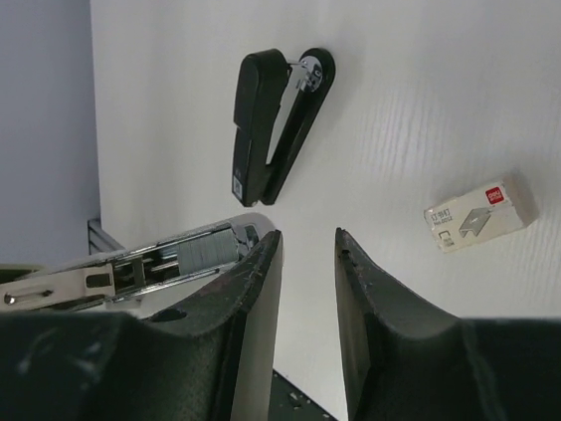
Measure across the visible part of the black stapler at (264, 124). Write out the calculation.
Physical size ~ 6.4 cm
Endpoints: (234, 120), (309, 131)
Size in the image = sqrt((309 - 234)**2 + (131 - 120)**2) = 76 px
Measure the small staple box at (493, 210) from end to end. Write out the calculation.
Physical size ~ 6.1 cm
Endpoints: (433, 236), (530, 195)
Size in the image = sqrt((530 - 433)**2 + (236 - 195)**2) = 105 px
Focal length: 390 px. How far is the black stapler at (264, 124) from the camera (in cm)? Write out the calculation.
Distance = focal length * physical size / size in the image = 390 * 6.4 / 76 = 32.8 cm
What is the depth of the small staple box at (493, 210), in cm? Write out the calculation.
Distance = focal length * physical size / size in the image = 390 * 6.1 / 105 = 22.7 cm
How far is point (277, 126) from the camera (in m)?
0.322
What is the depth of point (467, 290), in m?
0.256
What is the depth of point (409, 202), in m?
0.277
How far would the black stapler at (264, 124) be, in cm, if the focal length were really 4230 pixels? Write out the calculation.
Distance = focal length * physical size / size in the image = 4230 * 6.4 / 76 = 356.2 cm
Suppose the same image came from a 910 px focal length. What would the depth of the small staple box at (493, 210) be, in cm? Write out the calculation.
Distance = focal length * physical size / size in the image = 910 * 6.1 / 105 = 52.9 cm
